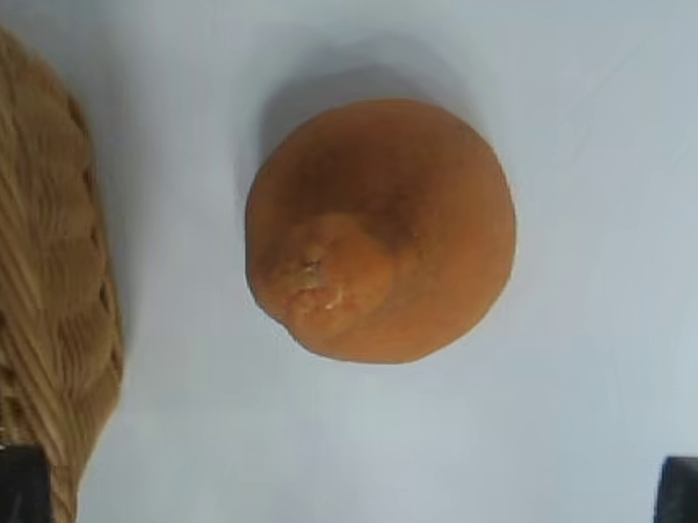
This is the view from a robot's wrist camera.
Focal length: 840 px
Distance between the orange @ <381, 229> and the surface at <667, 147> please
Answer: 103 mm
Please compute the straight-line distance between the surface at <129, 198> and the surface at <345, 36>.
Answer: 97 mm
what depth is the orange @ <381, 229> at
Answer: 223 mm
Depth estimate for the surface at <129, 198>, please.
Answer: 304 mm
